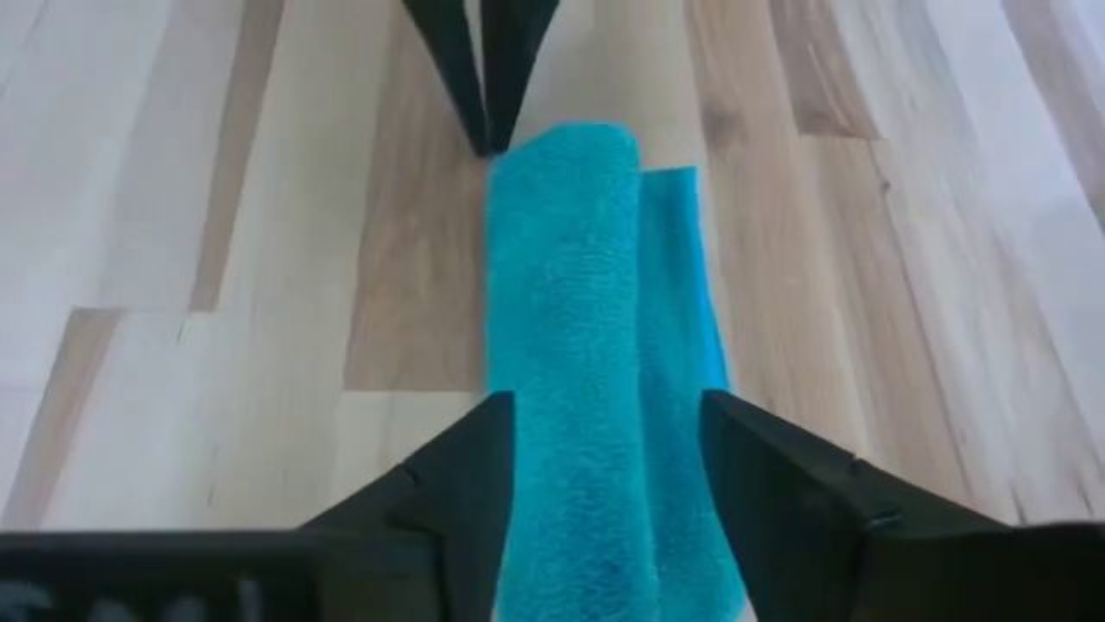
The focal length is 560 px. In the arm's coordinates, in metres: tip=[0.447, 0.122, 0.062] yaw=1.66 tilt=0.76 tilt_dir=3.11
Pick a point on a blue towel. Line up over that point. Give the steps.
Blue towel: pixel (605, 346)
Where the gripper would land: (574, 443)
Error right in the picture ≈ 0.009 m
Error up in the picture ≈ 0.027 m
Picture right, in the arm's axes = (cos(yaw), sin(yaw)) = (cos(1.66), sin(1.66)) = (-0.089, 0.996)
Picture up, in the arm's axes = (-sin(yaw), cos(yaw)) = (-0.996, -0.089)
Move = error right · picture right + error up · picture up = 0.009 · (-0.089, 0.996) + 0.027 · (-0.996, -0.089) = (-0.028, 0.007) m
Target = tip + move = (0.447, 0.122) + (-0.028, 0.007) = (0.419, 0.129) m
Distance to move = √((-0.028)² + 0.007²) = 0.029 m
Already lined up (within 0.02 m)? 0.029 ≥ 0.02, so no
